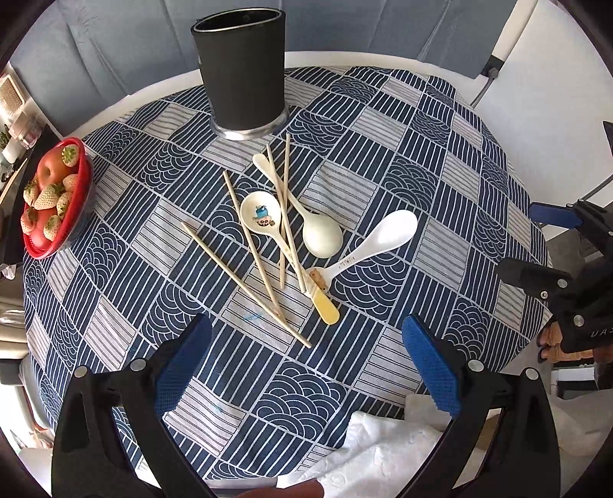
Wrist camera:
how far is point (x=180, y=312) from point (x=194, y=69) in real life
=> Approximately 462 mm.
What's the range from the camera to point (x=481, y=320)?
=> About 229 mm from the camera.
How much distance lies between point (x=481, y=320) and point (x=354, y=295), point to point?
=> Close to 179 mm.
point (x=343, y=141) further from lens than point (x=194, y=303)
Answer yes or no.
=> Yes.
